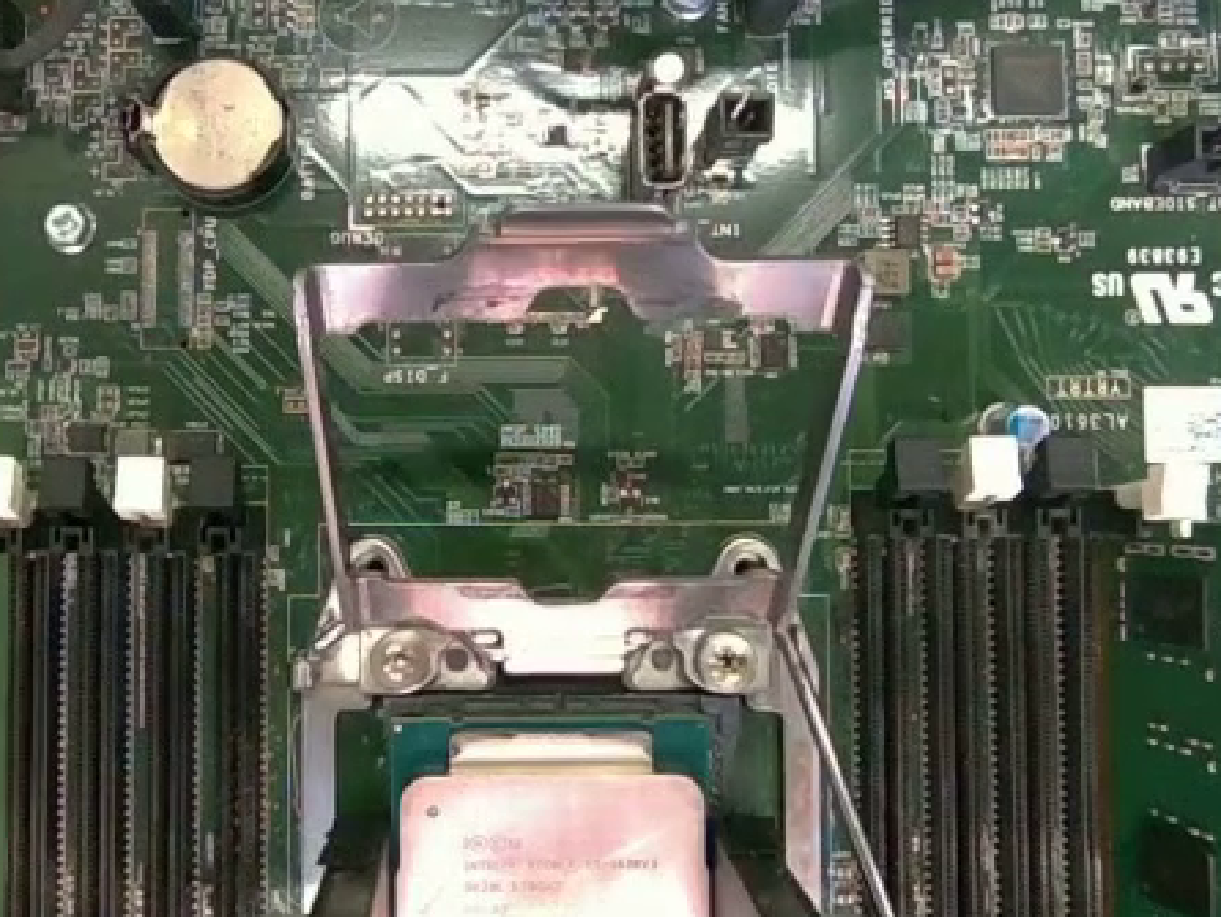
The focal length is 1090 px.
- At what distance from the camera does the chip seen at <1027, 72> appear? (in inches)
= 6.5
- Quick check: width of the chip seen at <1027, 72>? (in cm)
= 1.1
